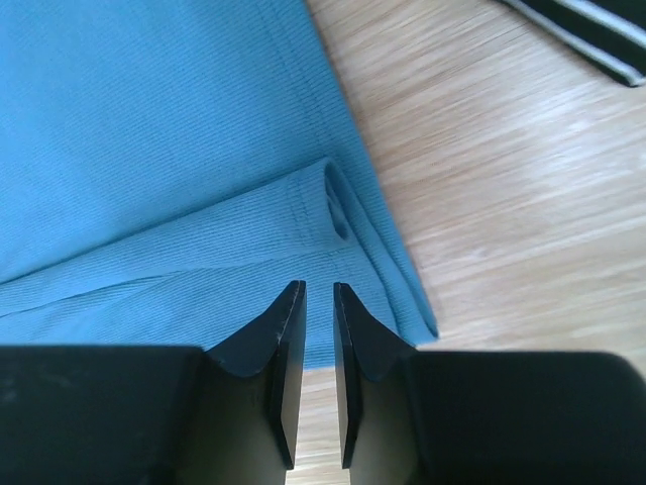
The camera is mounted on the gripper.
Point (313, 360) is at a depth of 208 mm.
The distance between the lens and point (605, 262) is 157 mm.
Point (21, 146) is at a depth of 195 mm.
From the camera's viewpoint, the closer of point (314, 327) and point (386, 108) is point (386, 108).
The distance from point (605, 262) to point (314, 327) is 130 mm.
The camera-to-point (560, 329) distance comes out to 174 mm.
